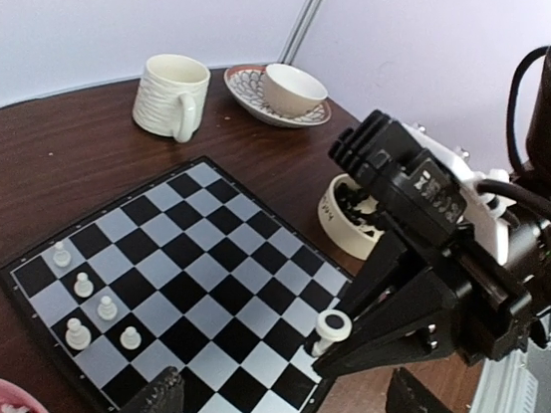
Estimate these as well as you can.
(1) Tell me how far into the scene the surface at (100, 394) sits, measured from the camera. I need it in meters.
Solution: 0.196m
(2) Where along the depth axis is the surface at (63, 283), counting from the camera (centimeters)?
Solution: 24.0cm
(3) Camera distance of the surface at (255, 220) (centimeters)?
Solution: 37.7cm
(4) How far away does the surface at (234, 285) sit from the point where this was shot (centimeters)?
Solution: 30.8cm
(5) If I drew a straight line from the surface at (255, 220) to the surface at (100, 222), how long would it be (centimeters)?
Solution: 16.9cm
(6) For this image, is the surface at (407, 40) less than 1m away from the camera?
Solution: yes
